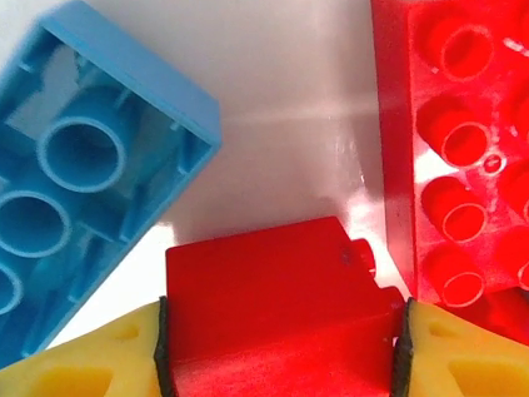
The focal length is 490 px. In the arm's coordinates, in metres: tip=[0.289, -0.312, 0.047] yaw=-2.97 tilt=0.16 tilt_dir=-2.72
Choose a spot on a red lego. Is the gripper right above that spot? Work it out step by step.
Red lego: at (480, 48)
Spot straight below the gripper: (287, 334)
Gap right in the image ≈ 0.033 m
Gap up in the image ≈ 0.052 m
Image right, in the arm's axes = (cos(yaw), sin(yaw)) = (cos(-2.97), sin(-2.97)) = (-0.985, -0.171)
Image up, in the arm's axes = (-sin(yaw), cos(yaw)) = (0.171, -0.985)
Move = gap right * image right + gap up * image up = 0.033 * (-0.985, -0.171) + 0.052 * (0.171, -0.985) = (-0.024, -0.057) m
New position = tip + move = (0.289, -0.312) + (-0.024, -0.057) = (0.265, -0.369) m
Length of the move = sqrt((-0.024)^2 + (-0.057)^2) = 0.062 m
Lined up (within 0.02 m)? 0.062 >= 0.02, so no
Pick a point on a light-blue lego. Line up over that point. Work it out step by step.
Light-blue lego: at (121, 152)
Spot straight below the gripper: (287, 334)
Gap right in the image ≈ -0.025 m
Gap up in the image ≈ 0.039 m
Image right, in the arm's axes = (cos(yaw), sin(yaw)) = (cos(-2.97), sin(-2.97)) = (-0.985, -0.171)
Image up, in the arm's axes = (-sin(yaw), cos(yaw)) = (0.171, -0.985)
Move = gap right * image right + gap up * image up = -0.025 * (-0.985, -0.171) + 0.039 * (0.171, -0.985) = (0.031, -0.034) m
New position = tip + move = (0.289, -0.312) + (0.031, -0.034) = (0.320, -0.346) m
Length of the move = sqrt(0.031^2 + (-0.034)^2) = 0.046 m
Lined up already (within 0.02 m)? 0.046 >= 0.02, so no
